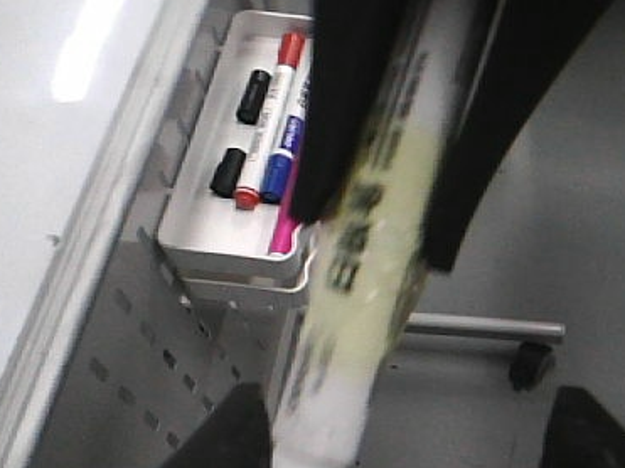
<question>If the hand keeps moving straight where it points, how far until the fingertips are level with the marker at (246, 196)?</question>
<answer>Roughly 39.6cm.</answer>
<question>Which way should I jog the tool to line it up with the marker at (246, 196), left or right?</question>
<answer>Left, no doubt.</answer>
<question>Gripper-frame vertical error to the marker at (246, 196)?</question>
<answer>It's 10.3cm down in the gripper's frame.</answer>
